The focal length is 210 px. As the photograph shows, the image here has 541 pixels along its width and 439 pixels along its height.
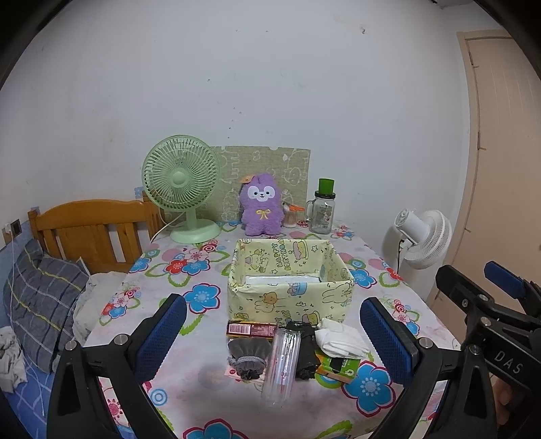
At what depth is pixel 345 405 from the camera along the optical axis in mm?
196

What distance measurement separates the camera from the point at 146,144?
2.005ft

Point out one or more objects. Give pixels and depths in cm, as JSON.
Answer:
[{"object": "flower-print tablecloth", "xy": [176, 398], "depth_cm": 19.1}]

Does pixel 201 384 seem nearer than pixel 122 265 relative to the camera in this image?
Yes

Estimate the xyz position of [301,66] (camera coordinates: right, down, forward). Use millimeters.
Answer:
(108, -629, 574)

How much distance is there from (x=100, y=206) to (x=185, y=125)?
0.485m

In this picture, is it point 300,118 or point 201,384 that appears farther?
point 300,118

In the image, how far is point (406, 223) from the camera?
72.8cm

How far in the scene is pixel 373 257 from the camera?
570mm

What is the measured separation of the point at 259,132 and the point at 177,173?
34.9 centimetres

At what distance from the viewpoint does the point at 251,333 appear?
0.268 m

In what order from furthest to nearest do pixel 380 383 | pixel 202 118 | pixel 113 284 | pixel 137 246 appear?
pixel 137 246 → pixel 202 118 → pixel 113 284 → pixel 380 383

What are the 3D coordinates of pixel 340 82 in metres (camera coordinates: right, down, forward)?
(0.265, -0.599, 0.612)

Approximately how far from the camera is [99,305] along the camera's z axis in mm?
394

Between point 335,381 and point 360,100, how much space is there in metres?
0.899

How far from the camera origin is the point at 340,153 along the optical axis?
2.430 feet

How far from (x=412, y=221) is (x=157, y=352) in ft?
2.990

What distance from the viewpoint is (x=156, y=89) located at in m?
0.527
